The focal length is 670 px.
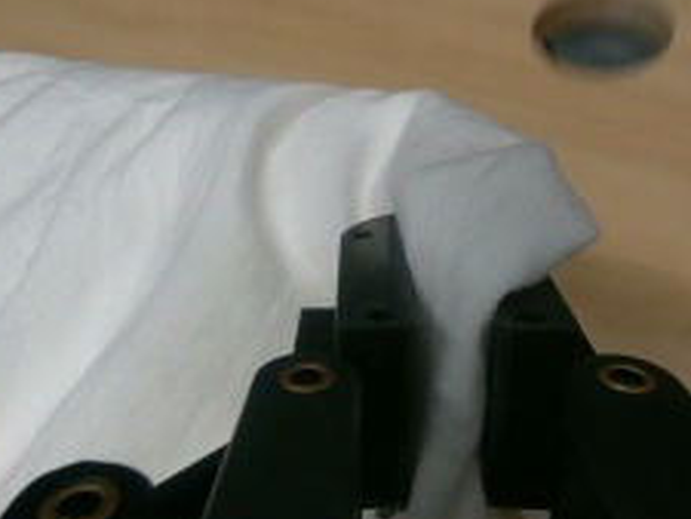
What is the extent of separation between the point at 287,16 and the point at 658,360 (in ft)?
0.69

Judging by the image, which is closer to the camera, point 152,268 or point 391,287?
point 391,287

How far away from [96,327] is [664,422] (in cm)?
14.9

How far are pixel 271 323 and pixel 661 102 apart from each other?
16.3 centimetres

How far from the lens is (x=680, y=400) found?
0.220ft

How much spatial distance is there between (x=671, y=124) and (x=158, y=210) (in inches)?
6.68

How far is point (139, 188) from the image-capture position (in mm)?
179

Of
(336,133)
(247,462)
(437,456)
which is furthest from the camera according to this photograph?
(336,133)

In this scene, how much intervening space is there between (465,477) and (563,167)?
6.32 inches

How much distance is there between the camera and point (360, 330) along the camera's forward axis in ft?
0.25

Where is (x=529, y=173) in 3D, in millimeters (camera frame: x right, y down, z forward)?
(28, -13, 102)

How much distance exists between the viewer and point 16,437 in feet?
0.58

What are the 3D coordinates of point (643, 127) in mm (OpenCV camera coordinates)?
(102, -45, 224)

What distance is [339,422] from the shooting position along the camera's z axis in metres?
0.07

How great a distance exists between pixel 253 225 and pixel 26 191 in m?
0.08

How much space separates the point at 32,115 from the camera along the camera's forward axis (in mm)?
197

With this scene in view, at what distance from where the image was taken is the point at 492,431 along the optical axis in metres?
0.08

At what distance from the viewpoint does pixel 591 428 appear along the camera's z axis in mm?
65

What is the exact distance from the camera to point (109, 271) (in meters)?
0.18

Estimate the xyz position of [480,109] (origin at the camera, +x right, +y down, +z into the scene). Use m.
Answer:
(0.050, -0.055, 0.243)

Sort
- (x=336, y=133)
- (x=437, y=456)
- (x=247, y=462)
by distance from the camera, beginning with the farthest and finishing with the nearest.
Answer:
(x=336, y=133)
(x=437, y=456)
(x=247, y=462)

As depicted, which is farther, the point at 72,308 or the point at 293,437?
the point at 72,308

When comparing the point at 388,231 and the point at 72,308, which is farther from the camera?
the point at 72,308
